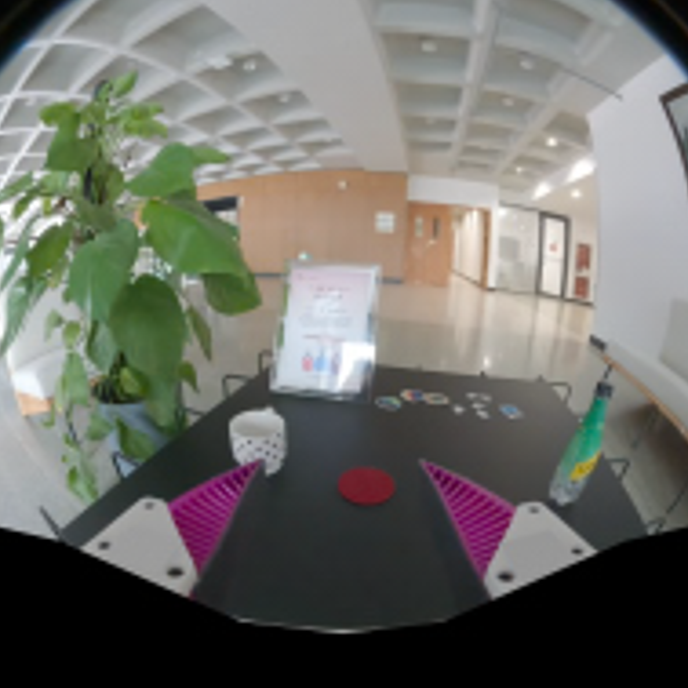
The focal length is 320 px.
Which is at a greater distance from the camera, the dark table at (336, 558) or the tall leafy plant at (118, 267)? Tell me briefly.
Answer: It's the tall leafy plant.
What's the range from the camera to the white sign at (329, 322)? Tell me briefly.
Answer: Estimated at 0.77 m.
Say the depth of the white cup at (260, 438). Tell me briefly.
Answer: The depth is 0.44 m.
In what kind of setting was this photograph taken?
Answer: An indoor lobby or hall
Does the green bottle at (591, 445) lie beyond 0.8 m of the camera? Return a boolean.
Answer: false
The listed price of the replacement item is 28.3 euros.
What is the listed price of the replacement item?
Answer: 28.3 euros
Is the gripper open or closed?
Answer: Open
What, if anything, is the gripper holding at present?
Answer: The gripper is not holding anything.
